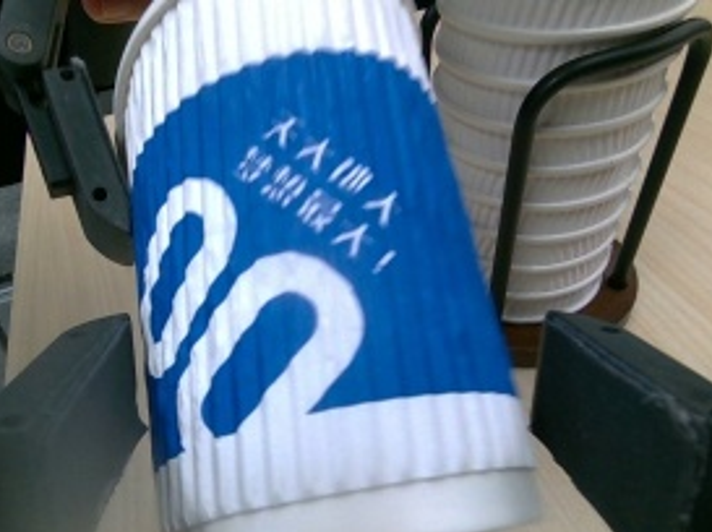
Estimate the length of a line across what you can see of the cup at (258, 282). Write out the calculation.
Actual span ≈ 5.1 cm
Edges: (142, 298), (473, 254)
Span in pixels = √((473 − 142)² + (298 − 254)²) = 334 px
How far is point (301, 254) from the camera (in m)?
0.076
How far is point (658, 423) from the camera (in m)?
0.067
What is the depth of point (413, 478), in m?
0.068
